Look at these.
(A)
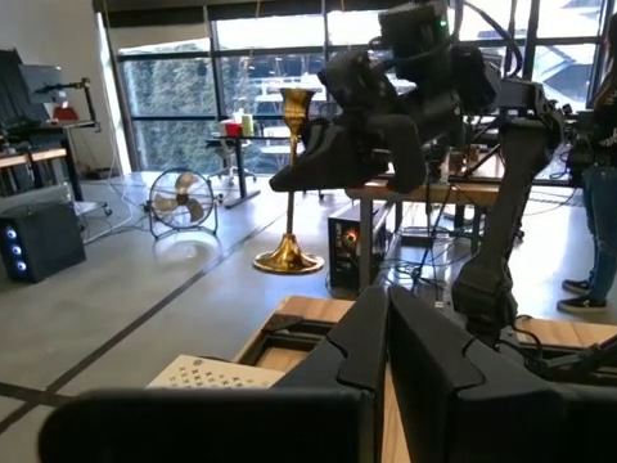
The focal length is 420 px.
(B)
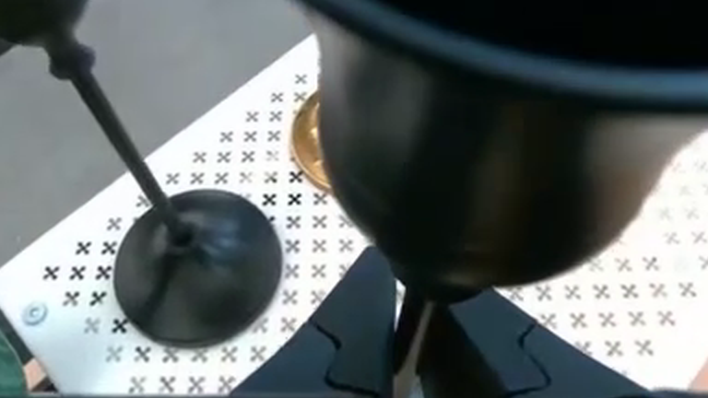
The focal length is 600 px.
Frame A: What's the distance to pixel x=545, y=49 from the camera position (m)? 4.14 m.
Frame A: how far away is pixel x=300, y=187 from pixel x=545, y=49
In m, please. 4.89 m.
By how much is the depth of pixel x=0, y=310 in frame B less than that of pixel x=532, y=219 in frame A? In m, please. 3.79 m.
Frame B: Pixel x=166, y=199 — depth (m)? 0.22 m.
